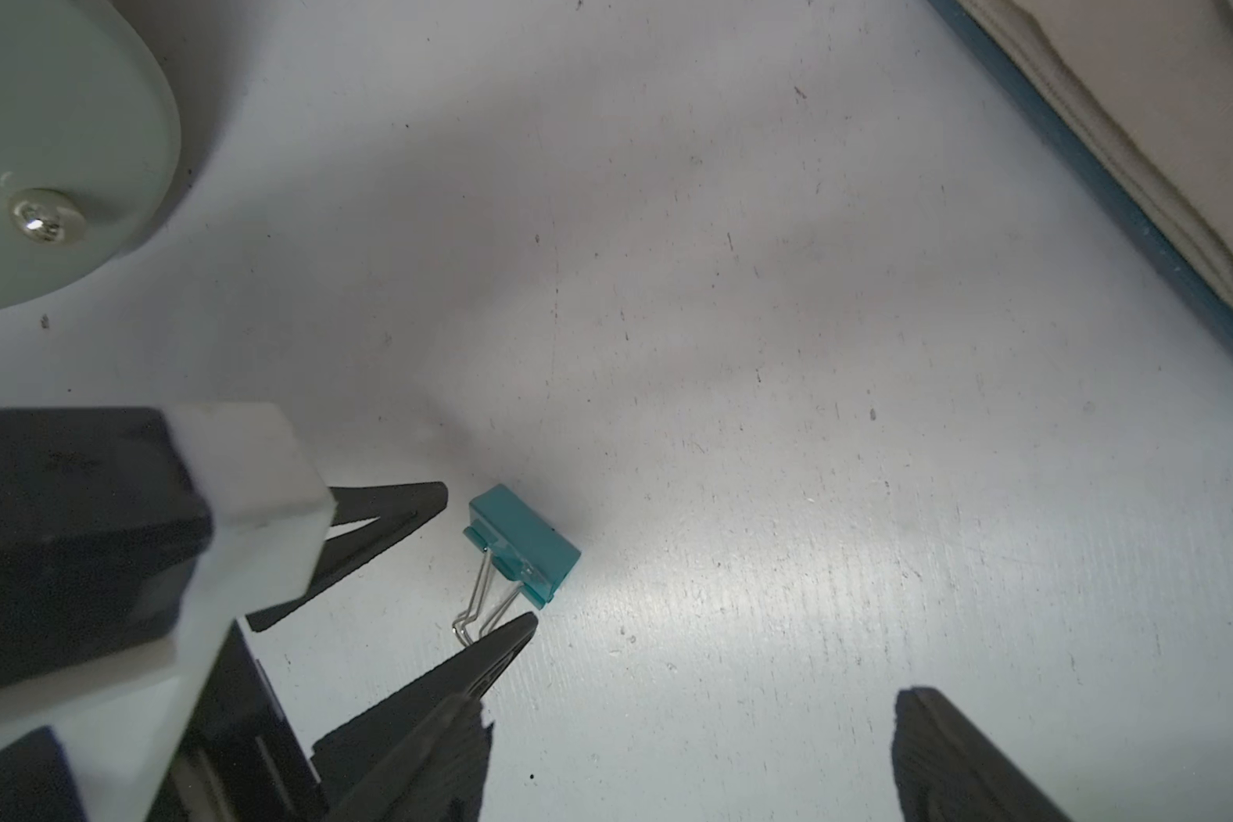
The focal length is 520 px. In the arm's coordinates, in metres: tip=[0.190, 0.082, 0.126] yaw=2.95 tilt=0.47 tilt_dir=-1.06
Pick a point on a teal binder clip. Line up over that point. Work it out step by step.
Teal binder clip: pixel (521, 544)
Spot straight below the gripper: (742, 514)
Offset right in the image ≈ -0.089 m
Offset up in the image ≈ -0.018 m
Image right, in the arm's axes = (cos(yaw), sin(yaw)) = (cos(2.95), sin(2.95)) = (-0.982, 0.190)
Image up, in the arm's axes = (-sin(yaw), cos(yaw)) = (-0.190, -0.982)
Move = offset right * image right + offset up * image up = -0.089 * (-0.982, 0.190) + (-0.018) * (-0.190, -0.982) = (0.091, 0.001) m
Goal = tip + move = (0.190, 0.082) + (0.091, 0.001) = (0.281, 0.083) m
Length of the move = sqrt(0.091^2 + 0.001^2) = 0.091 m
Lined up already (within 0.02 m)? 0.091 >= 0.02, so no
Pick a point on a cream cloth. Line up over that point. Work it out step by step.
Cream cloth: pixel (1224, 131)
Spot straight below the gripper: (742, 514)
Offset right in the image ≈ 0.121 m
Offset up in the image ≈ 0.112 m
Image right, in the arm's axes = (cos(yaw), sin(yaw)) = (cos(2.95), sin(2.95)) = (-0.982, 0.190)
Image up, in the arm's axes = (-sin(yaw), cos(yaw)) = (-0.190, -0.982)
Move = offset right * image right + offset up * image up = 0.121 * (-0.982, 0.190) + 0.112 * (-0.190, -0.982) = (-0.140, -0.087) m
Goal = tip + move = (0.190, 0.082) + (-0.140, -0.087) = (0.050, -0.005) m
Length of the move = sqrt((-0.140)^2 + (-0.087)^2) = 0.165 m
Lined up already (within 0.02 m)? 0.165 >= 0.02, so no
